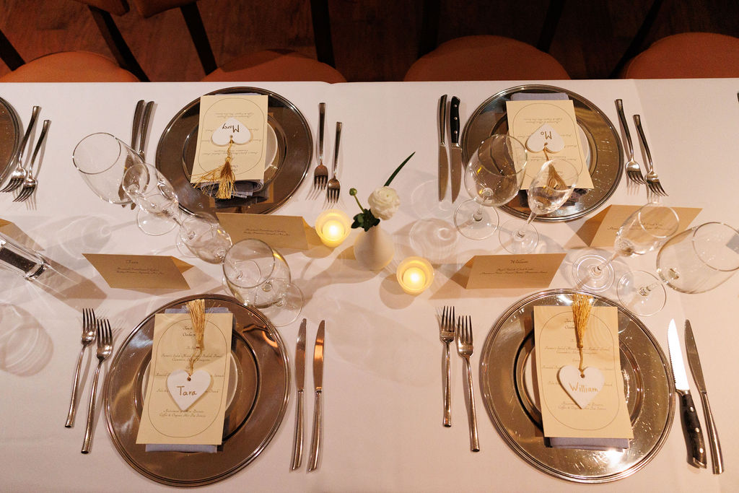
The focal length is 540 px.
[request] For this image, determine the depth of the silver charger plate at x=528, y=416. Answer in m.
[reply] Around 0.822 meters.
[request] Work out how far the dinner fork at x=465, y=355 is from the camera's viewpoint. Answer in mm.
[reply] Around 855 millimeters.
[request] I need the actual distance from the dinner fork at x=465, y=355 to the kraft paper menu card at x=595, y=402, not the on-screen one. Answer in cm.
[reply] Around 20.4 centimeters.
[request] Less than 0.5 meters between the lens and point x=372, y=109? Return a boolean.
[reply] False
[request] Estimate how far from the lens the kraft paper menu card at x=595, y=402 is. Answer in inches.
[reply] Around 32.0 inches.
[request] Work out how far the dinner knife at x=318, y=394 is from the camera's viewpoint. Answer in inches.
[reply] Around 32.9 inches.
